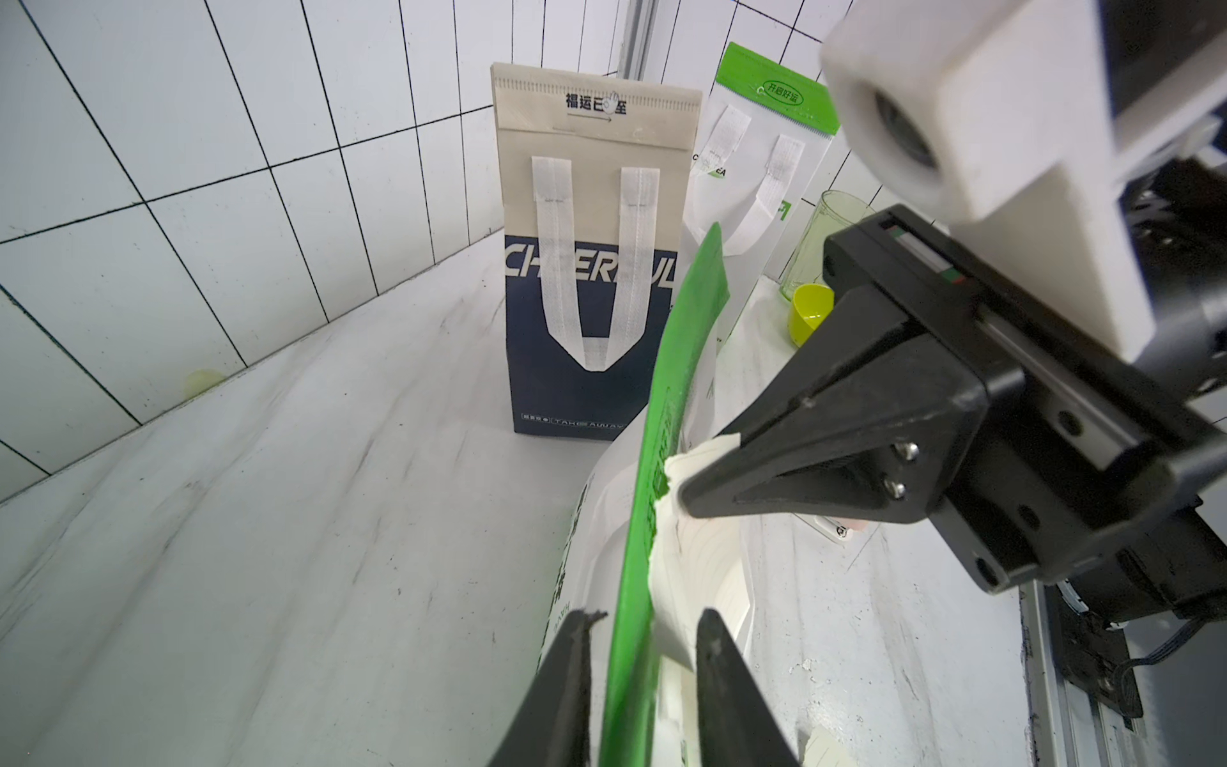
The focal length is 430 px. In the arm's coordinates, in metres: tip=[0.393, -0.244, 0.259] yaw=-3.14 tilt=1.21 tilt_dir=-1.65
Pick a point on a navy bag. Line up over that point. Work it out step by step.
Navy bag: at (591, 326)
Where the gripper would land: (635, 629)
Offset right in the image ~ -0.008 m
Offset up in the image ~ 0.217 m
Image right, in the arm's axes = (cos(yaw), sin(yaw)) = (cos(-3.14), sin(-3.14)) = (-1.000, -0.002)
Image up, in the arm's axes = (-sin(yaw), cos(yaw)) = (0.002, -1.000)
Move = offset right * image right + offset up * image up = -0.008 * (-1.000, -0.002) + 0.217 * (0.002, -1.000) = (0.008, -0.217) m
Target = tip + move = (0.393, -0.244) + (0.008, -0.217) = (0.401, -0.461) m
Distance to move = sqrt(0.008**2 + (-0.217)**2) = 0.217 m
Lined up before the move (within 0.02 m)? 0.217 >= 0.02, so no
